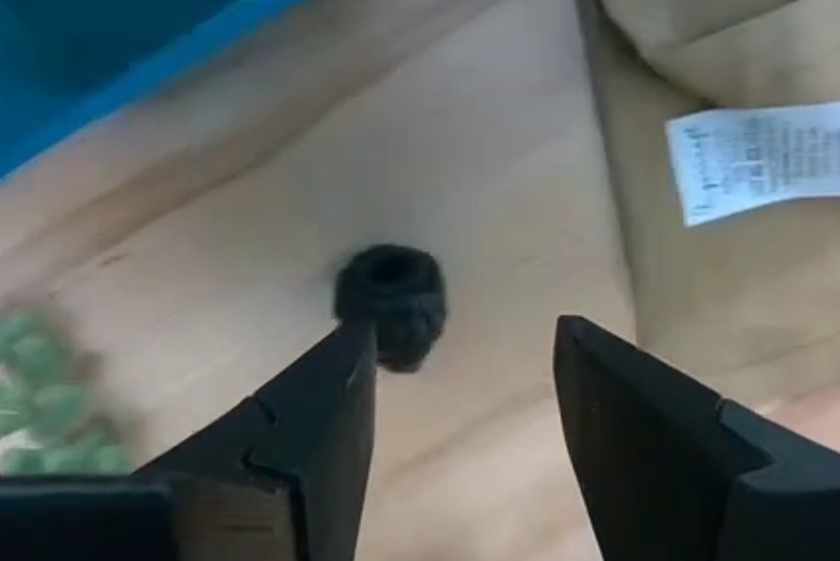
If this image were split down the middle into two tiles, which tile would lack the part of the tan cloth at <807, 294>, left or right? left
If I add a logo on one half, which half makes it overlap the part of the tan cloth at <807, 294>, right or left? right
